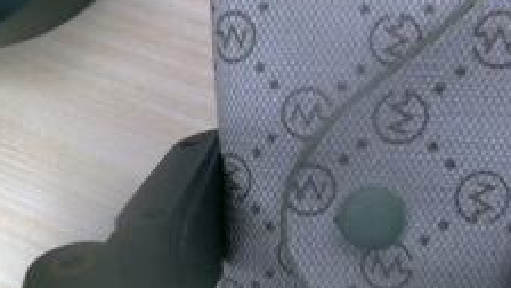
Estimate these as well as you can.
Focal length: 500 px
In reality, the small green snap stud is 1 cm wide.
